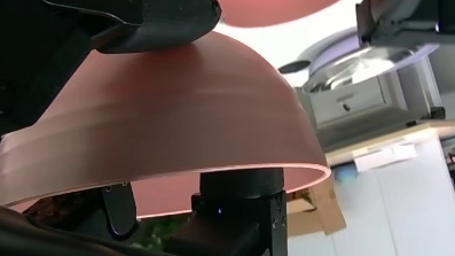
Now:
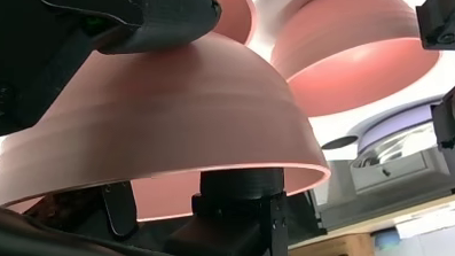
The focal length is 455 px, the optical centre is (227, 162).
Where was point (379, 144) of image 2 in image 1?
[329, 66]
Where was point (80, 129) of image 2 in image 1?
moved
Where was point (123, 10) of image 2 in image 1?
on the gripper
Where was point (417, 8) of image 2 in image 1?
out of view
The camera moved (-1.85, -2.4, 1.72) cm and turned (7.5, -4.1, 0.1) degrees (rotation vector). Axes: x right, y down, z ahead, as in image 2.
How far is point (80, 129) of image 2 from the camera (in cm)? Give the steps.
Same point in image 1: it moved, so can't triangulate
Depth by eye ~ 11.4 cm
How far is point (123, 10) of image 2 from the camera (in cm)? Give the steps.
Same point in image 1: it moves with the camera, so can't triangulate
Depth by eye ~ 9.3 cm
